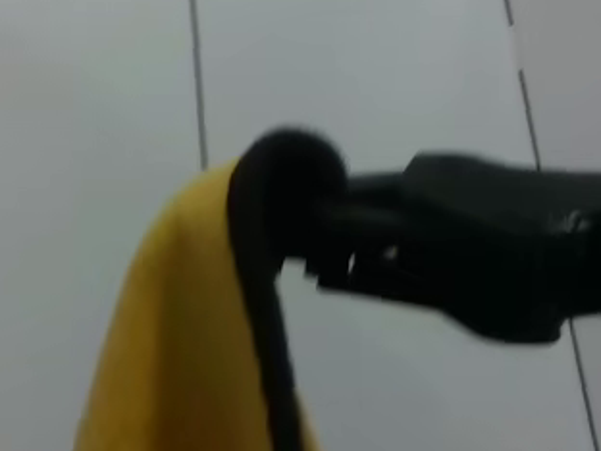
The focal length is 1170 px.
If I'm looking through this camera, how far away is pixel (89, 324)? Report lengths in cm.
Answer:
58 cm.
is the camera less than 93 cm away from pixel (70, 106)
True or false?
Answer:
true
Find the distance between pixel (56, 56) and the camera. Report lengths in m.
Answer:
It's 0.64 m away.
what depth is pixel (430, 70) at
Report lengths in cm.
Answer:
About 87 cm from the camera.
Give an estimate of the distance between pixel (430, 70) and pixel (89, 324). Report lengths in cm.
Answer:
~39 cm
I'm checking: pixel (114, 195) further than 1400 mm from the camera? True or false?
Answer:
false
